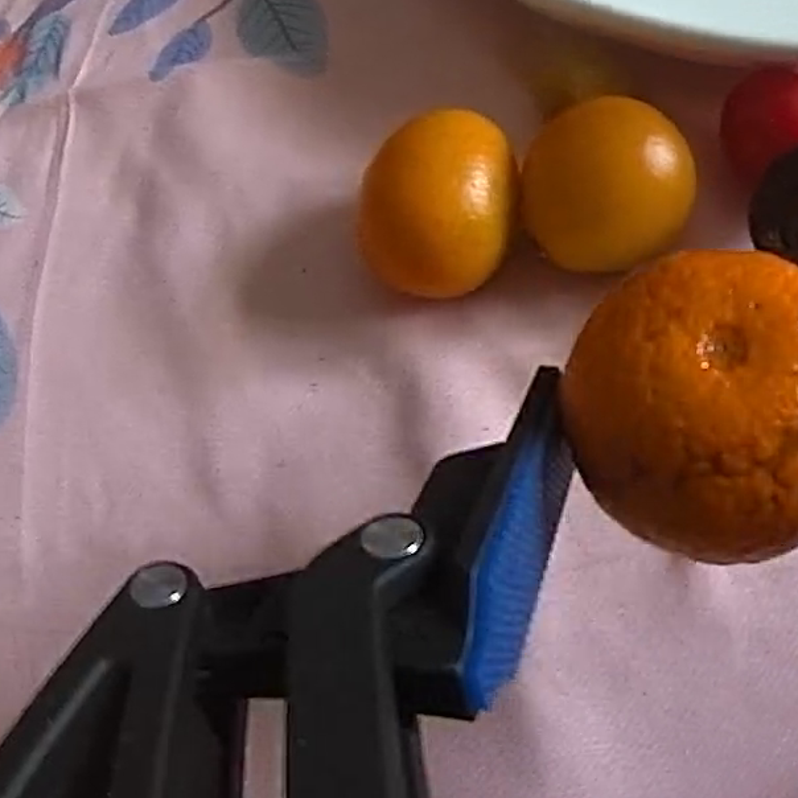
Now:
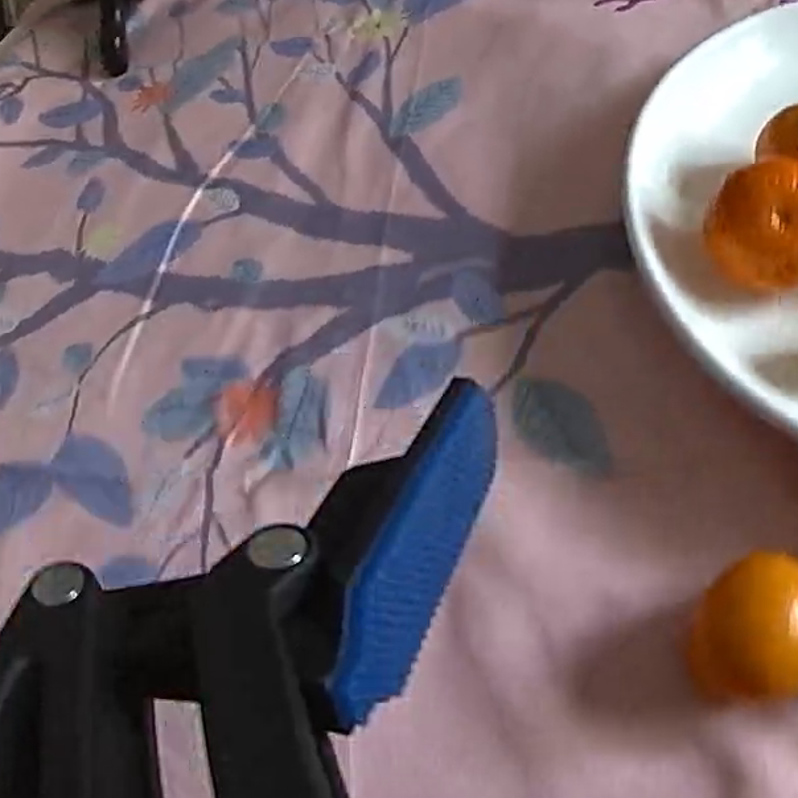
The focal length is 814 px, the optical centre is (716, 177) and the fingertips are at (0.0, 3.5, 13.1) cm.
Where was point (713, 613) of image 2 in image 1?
[378, 185]
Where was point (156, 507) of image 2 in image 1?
out of view
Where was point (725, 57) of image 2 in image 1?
out of view
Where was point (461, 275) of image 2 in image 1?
out of view
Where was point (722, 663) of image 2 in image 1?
[392, 249]
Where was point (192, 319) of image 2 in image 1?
out of view
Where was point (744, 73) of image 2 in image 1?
out of view
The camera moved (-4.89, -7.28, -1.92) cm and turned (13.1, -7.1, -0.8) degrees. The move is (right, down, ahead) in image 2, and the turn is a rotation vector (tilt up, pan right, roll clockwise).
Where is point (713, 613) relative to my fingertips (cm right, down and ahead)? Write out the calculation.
Same point in image 1: (378, 185)
Lens distortion: too large to triangulate
Depth ≈ 17.7 cm
Right of the camera ≈ -0.1 cm
Down from the camera ≈ 10.6 cm
From the fingertips = (right, down, depth) - fingertips = (-0.1, 10.6, 17.7) - (0.0, 3.5, 13.1) = (-0.1, 7.1, 4.6) cm
Between the fingers? no
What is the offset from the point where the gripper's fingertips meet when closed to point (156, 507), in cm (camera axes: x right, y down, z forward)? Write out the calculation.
Same point in image 1: out of view, so can't triangulate
Depth ≈ 20.1 cm
Right of the camera ≈ -18.2 cm
Down from the camera ≈ 10.7 cm
From the fingertips = (right, down, depth) - fingertips = (-18.2, 10.7, 20.1) - (0.0, 3.5, 13.1) = (-18.2, 7.2, 7.0) cm
Between the fingers? no
